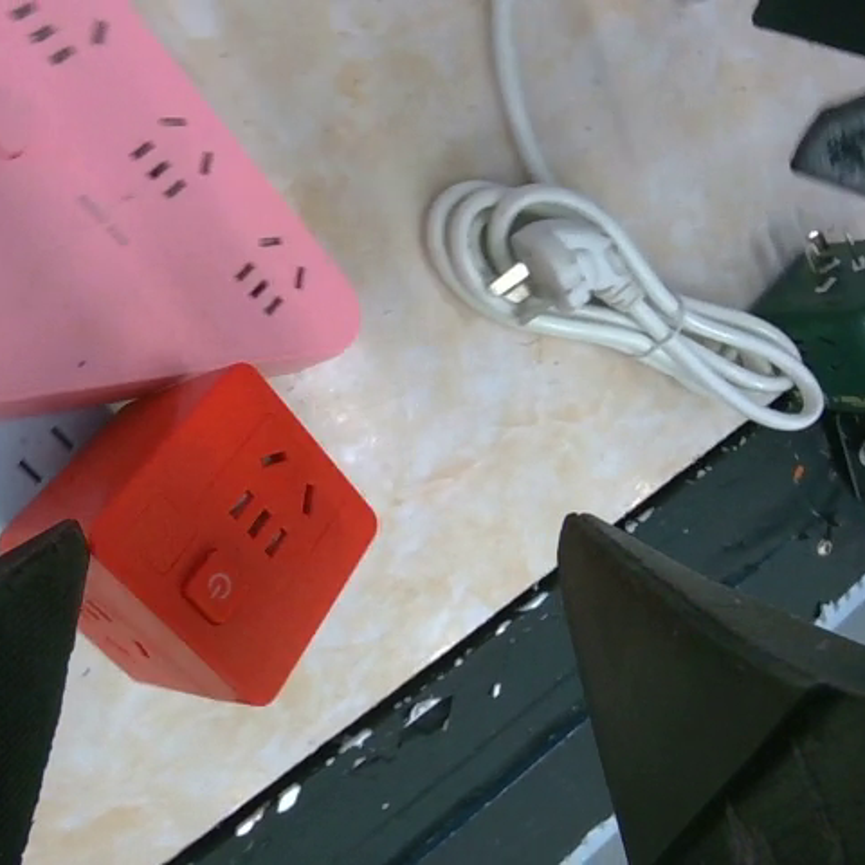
<question>To get the pink triangular power strip over to the dark green cube adapter, would it have to go right or left in the image?
A) right
B) left</question>
<answer>A</answer>
<question>Find the dark green cube adapter in the image. Is the red plastic cube socket to the right or left of it?
A) right
B) left</question>
<answer>B</answer>
<question>Toward the dark green cube adapter: does the pink triangular power strip go closer to the camera or farther from the camera?
A) closer
B) farther</question>
<answer>B</answer>
